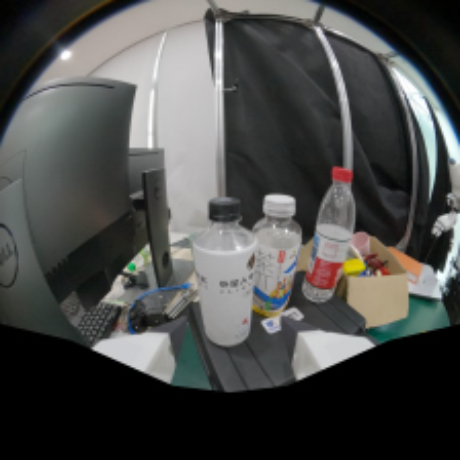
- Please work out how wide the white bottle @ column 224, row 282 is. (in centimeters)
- 5.5 centimeters.
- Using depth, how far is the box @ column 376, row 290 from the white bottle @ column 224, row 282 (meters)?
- 0.384 meters.
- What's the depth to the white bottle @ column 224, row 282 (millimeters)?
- 159 millimeters.
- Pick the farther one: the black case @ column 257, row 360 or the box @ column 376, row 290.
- The box.
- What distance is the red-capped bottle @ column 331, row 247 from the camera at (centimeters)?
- 22.7 centimeters.
